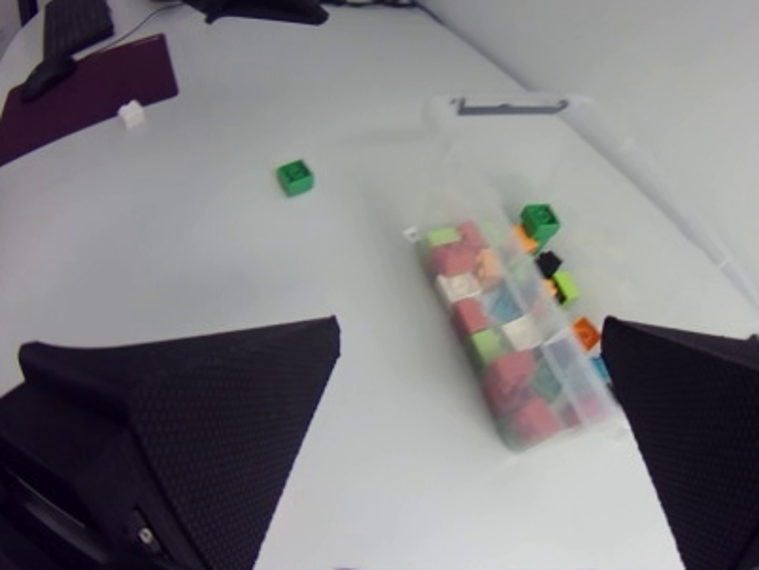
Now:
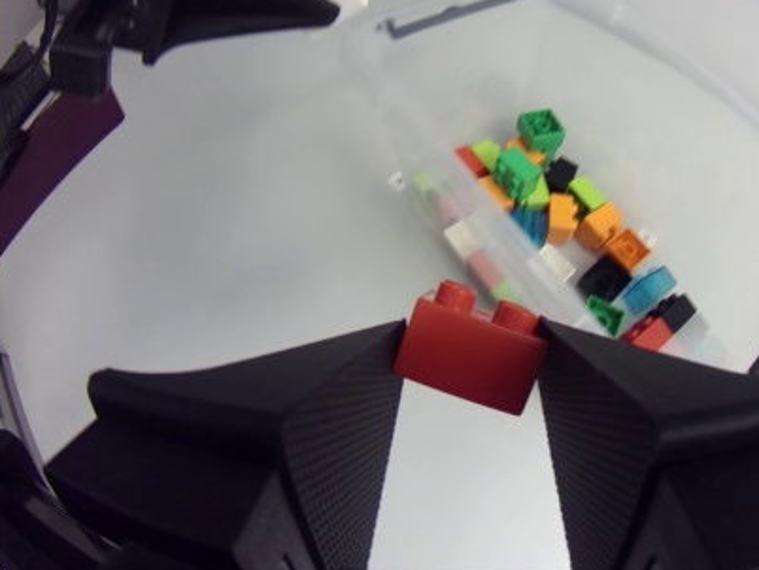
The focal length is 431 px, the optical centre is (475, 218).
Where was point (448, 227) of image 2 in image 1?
[445, 277]
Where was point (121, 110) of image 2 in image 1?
[176, 87]
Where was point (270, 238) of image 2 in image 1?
[289, 244]
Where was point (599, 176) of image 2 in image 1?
[578, 274]
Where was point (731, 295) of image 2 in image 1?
hidden
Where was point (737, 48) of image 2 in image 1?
[715, 198]
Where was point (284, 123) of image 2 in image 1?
[323, 155]
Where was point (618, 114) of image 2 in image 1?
[605, 224]
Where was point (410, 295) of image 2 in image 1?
[400, 326]
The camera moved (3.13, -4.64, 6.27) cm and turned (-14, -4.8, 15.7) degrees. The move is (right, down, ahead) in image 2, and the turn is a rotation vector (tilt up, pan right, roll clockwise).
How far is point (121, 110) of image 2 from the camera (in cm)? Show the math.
In image 1: (176, 87)
Lens distortion: too large to triangulate
Depth by eye ~ 43.5 cm
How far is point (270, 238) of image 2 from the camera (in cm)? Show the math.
In image 1: (289, 244)
Lens distortion: too large to triangulate
Depth by eye ~ 35.4 cm
